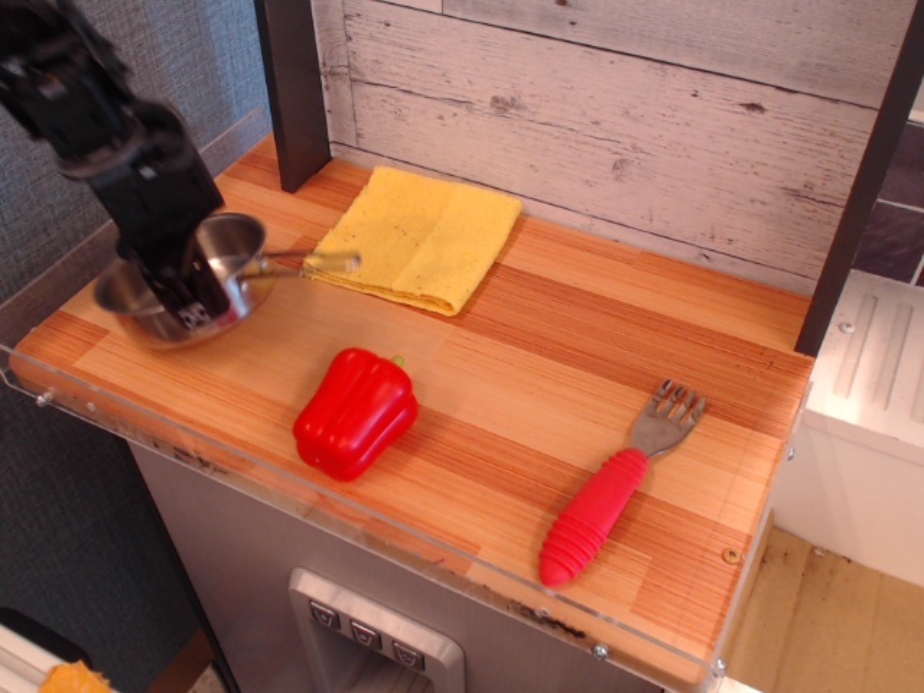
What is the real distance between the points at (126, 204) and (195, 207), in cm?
3.1
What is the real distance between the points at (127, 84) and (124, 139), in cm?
2.8
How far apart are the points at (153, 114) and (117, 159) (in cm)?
3.2
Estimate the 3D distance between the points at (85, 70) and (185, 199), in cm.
6.9
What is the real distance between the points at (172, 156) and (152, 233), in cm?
3.9
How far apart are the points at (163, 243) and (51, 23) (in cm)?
10.7
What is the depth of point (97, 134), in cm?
36.6
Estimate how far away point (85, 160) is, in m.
0.372
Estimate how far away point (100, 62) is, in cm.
35.0
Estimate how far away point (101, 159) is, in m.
0.370
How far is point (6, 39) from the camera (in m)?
0.317
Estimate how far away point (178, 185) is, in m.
0.394
